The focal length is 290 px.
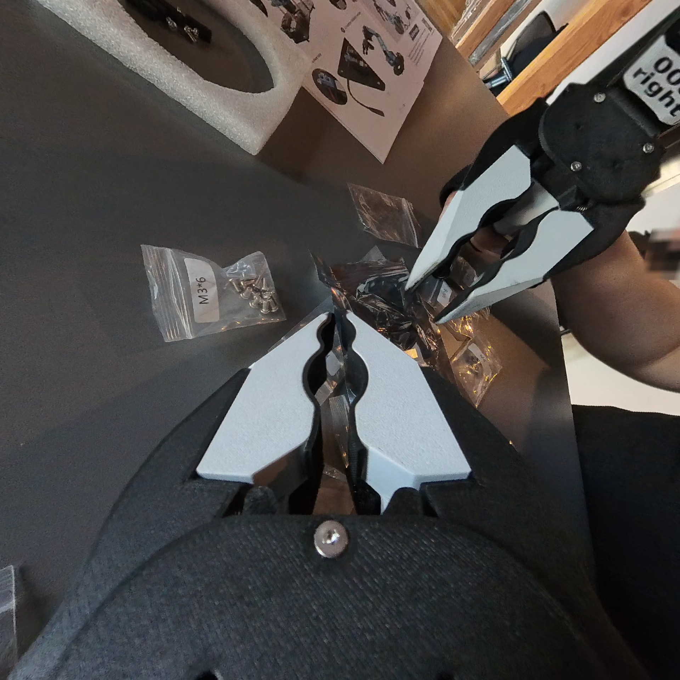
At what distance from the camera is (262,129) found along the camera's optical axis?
6.74 inches

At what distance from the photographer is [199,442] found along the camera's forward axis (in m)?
0.072

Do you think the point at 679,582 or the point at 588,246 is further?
the point at 679,582

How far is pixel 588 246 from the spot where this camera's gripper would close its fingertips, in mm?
151

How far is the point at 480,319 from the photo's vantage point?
10.49 inches

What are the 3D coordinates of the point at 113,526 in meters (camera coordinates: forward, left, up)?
(0.056, 0.044, -0.037)

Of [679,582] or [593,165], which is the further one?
[679,582]

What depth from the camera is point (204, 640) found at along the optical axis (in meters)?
0.040

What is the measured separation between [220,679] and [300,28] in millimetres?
379

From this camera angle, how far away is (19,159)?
0.113 metres

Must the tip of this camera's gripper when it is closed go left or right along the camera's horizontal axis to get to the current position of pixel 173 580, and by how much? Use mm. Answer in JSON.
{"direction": "left", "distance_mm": 26}

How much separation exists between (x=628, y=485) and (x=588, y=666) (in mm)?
327

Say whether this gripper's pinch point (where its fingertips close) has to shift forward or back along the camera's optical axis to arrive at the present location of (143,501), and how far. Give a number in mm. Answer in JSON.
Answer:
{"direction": "back", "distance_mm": 93}

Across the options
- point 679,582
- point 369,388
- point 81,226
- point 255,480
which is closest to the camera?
point 255,480

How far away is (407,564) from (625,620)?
1.061 ft

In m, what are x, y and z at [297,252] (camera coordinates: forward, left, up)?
(0.174, 0.026, 0.053)

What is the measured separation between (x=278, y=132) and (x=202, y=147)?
62 mm

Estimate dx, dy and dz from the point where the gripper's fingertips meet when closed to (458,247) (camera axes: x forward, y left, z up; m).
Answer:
(0.022, -0.073, 0.043)

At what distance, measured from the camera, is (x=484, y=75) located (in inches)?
169.79

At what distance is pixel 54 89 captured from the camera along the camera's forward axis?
12.8 centimetres

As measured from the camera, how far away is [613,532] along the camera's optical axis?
0.246 metres

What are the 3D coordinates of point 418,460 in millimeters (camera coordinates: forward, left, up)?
(67, -18, -28)

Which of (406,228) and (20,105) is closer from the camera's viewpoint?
(20,105)

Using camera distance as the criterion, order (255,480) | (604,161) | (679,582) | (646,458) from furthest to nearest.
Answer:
(646,458) → (679,582) → (604,161) → (255,480)

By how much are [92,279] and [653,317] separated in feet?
1.507

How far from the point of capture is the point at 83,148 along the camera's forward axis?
127 mm

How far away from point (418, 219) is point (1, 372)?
27.6 centimetres
